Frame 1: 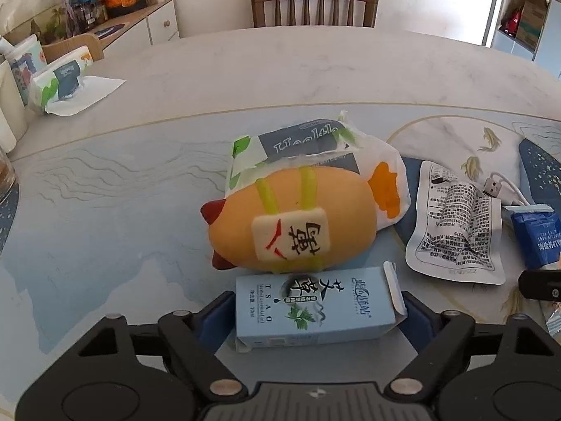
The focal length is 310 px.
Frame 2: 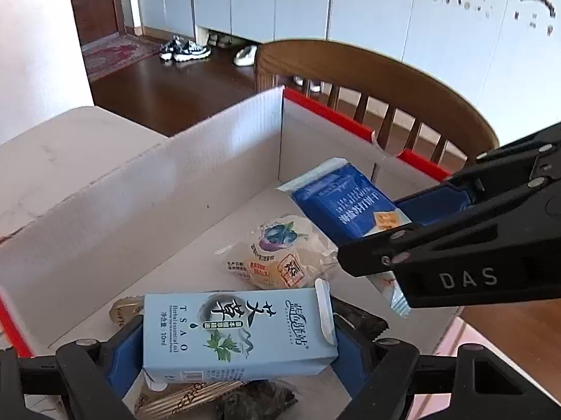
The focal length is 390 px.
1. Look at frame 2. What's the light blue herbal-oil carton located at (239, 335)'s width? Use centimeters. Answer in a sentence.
My estimate is 3.2 cm.
